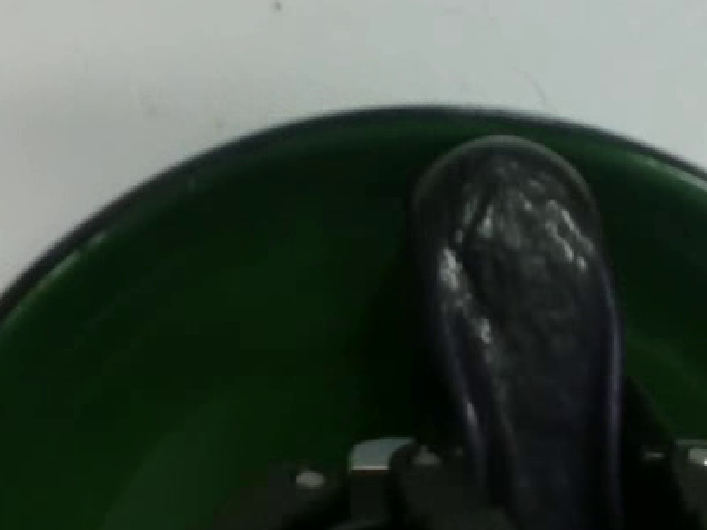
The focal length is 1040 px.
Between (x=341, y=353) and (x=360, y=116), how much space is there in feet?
0.174

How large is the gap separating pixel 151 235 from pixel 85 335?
2.5 centimetres

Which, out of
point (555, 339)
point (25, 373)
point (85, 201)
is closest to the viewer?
point (555, 339)

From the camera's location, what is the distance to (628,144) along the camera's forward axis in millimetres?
222

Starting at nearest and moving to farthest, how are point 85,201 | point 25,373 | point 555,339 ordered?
point 555,339 → point 25,373 → point 85,201

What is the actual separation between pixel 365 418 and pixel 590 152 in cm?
7.5

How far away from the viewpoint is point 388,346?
9.18 inches

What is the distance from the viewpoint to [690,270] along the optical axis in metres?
0.224

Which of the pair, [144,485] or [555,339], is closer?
[555,339]

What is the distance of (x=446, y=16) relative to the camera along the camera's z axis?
267mm

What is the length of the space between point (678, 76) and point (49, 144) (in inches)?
6.18

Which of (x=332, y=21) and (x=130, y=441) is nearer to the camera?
(x=130, y=441)

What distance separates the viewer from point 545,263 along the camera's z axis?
0.542ft

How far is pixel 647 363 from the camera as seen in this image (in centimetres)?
23.0

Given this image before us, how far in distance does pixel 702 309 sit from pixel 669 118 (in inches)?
2.09

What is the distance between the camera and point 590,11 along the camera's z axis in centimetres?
26.5

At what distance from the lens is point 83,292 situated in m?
0.221

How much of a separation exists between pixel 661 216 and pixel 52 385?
0.437 ft

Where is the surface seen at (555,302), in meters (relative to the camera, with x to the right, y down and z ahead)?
(0.031, 0.006, 0.163)

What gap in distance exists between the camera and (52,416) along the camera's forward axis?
0.729 ft

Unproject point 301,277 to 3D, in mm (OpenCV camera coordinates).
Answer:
(-12, 3, 233)

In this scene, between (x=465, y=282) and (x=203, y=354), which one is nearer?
(x=465, y=282)

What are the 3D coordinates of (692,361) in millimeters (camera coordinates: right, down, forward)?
(73, 21, 229)
